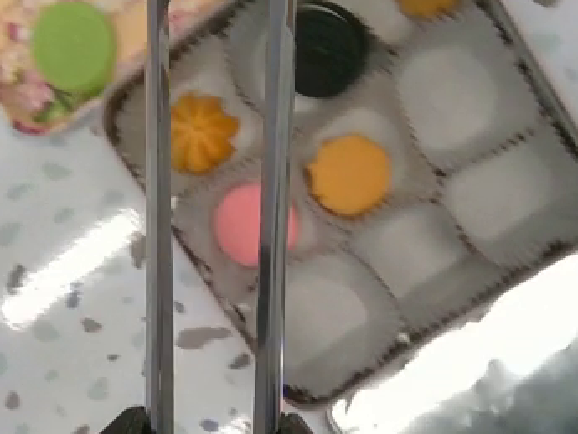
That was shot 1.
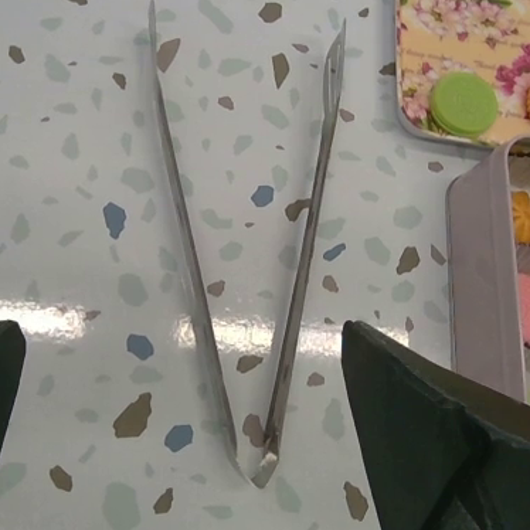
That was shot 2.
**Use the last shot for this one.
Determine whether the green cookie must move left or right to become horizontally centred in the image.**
Left

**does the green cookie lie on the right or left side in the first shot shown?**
Left

